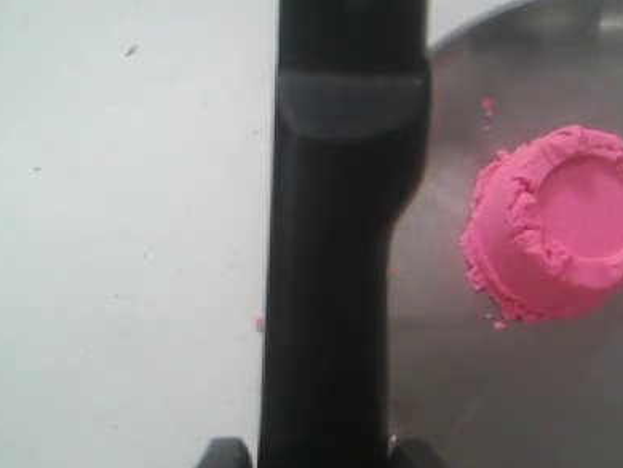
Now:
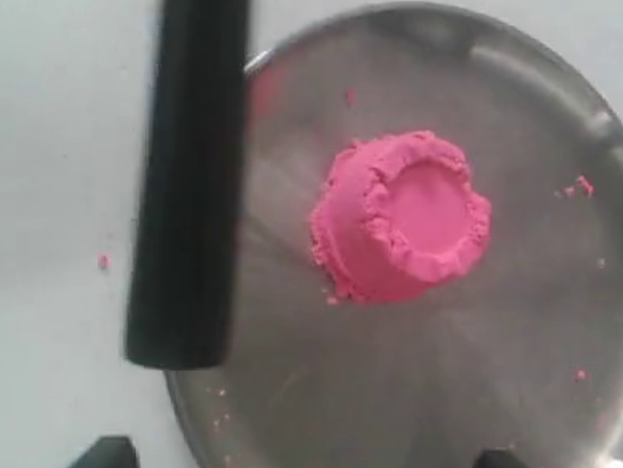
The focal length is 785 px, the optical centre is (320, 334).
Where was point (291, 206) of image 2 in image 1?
[440, 235]
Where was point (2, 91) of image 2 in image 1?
[150, 184]
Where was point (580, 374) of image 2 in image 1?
out of view
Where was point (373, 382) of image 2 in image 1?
[561, 408]
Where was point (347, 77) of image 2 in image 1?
[481, 90]
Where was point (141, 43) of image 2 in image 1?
[269, 110]
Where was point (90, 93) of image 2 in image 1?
[227, 167]
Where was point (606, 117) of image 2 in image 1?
out of view
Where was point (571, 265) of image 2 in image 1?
out of view
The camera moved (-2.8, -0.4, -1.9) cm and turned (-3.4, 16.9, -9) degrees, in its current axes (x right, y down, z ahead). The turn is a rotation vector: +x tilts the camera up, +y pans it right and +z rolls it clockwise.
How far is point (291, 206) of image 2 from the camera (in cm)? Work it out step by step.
Same point in image 1: (440, 235)
Lens distortion: small
Corrected for the turn = (440, 235) rotated by (3.4, -16.9, 9) degrees = (226, 189)
Shift in x = 226 - 291 = -65 px
Pixels from centre = 226 - 320 = -94 px
Depth = (focal length · move right - pixels from centre · move ahead) / shift = (785 · (-2.8) - (-94) · (-1.9)) / (-65) = (-2198 - 178.6) / (-65) = -2376.6 / (-65) = 36.6 cm
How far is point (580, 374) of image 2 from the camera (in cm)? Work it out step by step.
Same point in image 1: out of view, so can't triangulate
Depth by eye ≈ 40.3 cm
